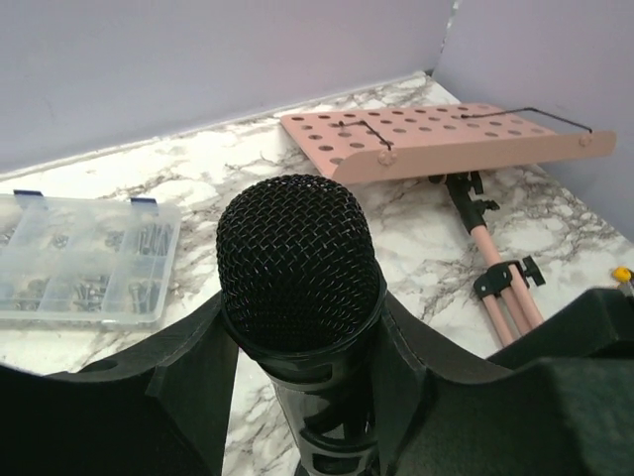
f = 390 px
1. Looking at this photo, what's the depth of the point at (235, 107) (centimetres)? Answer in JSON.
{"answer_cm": 60.3}
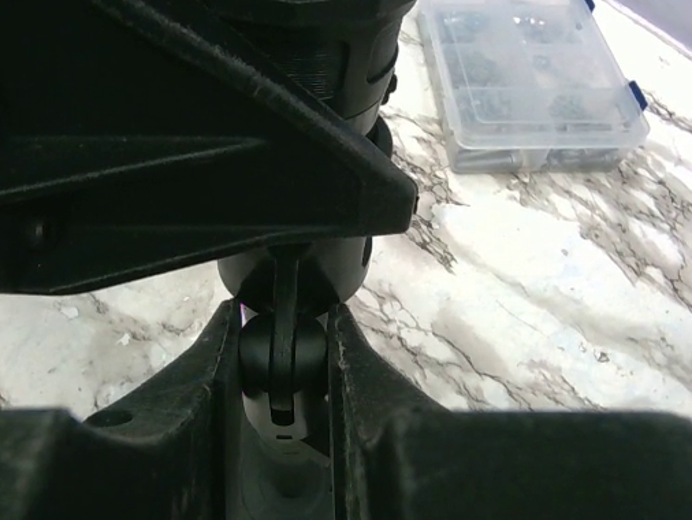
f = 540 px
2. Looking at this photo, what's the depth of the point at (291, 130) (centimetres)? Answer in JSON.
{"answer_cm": 9.0}
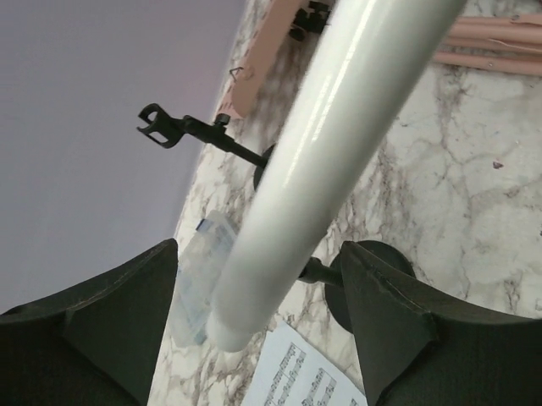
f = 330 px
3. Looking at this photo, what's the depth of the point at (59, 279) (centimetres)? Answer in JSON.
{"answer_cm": 58.1}
